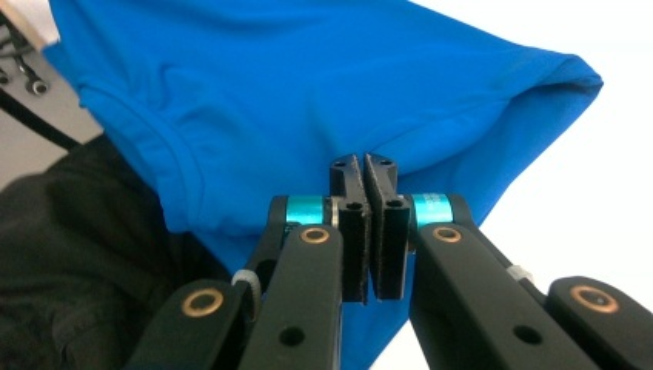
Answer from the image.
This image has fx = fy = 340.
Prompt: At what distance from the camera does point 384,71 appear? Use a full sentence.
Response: The photo places point 384,71 at a depth of 19.0 centimeters.

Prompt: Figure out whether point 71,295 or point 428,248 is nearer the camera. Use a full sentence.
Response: Weighing point 428,248 against point 71,295 for camera distance, the nearer is point 428,248.

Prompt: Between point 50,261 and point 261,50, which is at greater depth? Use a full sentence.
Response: Of point 50,261 and point 261,50, the one with the larger depth is point 50,261.

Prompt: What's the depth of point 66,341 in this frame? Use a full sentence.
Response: The estimated depth of point 66,341 from the camera is 23.1 centimeters.

